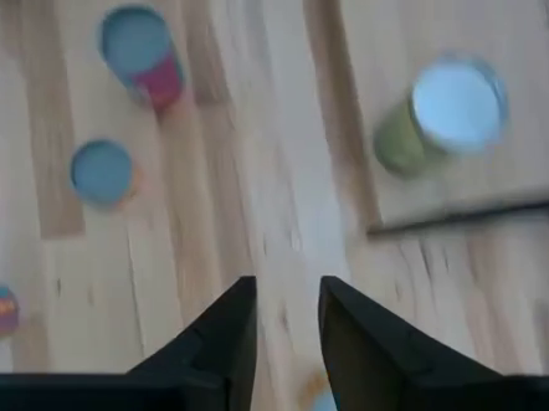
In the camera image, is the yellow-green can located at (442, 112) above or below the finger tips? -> above
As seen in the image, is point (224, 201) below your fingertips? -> no
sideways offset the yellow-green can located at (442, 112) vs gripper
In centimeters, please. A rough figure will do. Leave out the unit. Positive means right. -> 12
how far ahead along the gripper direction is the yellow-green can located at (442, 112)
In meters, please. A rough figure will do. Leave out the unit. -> 0.19
